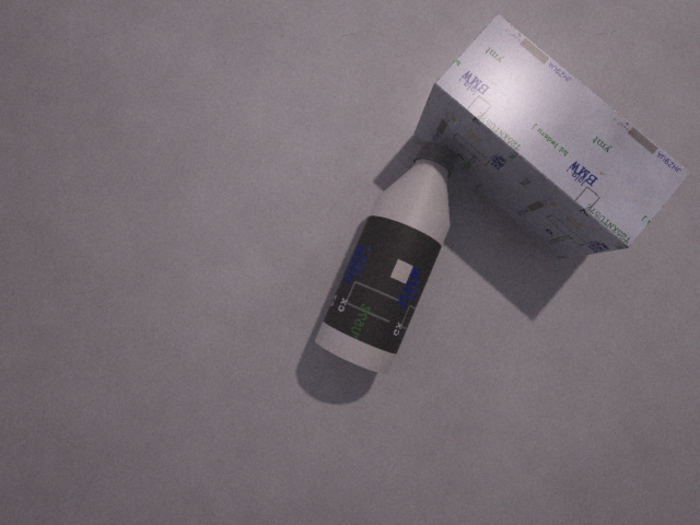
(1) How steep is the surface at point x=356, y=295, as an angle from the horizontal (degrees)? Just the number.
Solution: 31
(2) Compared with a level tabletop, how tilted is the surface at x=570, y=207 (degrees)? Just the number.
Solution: 89
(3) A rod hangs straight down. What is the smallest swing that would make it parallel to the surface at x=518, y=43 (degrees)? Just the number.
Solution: 90
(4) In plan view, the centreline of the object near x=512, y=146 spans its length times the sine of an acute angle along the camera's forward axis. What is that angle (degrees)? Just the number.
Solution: 42
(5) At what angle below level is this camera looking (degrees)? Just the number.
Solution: 86
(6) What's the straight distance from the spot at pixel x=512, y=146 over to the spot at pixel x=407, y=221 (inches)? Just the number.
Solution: 3.1
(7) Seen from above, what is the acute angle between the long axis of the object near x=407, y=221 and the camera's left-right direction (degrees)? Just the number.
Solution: 67
